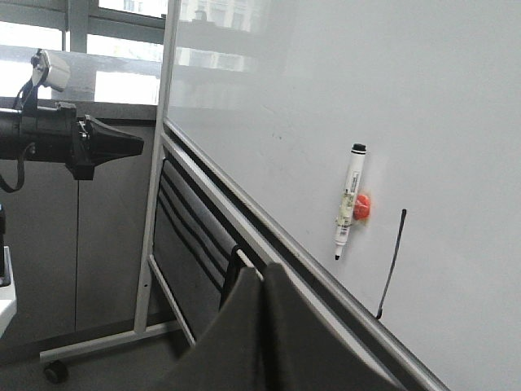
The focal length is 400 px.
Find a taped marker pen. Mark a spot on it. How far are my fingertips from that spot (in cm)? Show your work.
Where the fingertips would meet: pixel (265, 295), depth ≈ 11.7 cm
Taped marker pen: pixel (344, 219), depth ≈ 45.6 cm
Ahead = object depth - fingertip depth = 45.6 - 11.7 = 33.9 cm
Right of the fingertips ≈ 9.2 cm
Down from the fingertips ≈ 0.5 cm
Total distance = √(ahead² + right² + down²) = √(33.9² + 9.2² + 0.5²) = 35.1 cm
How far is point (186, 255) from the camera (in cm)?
89.9
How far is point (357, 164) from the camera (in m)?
0.443
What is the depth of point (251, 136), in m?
0.640
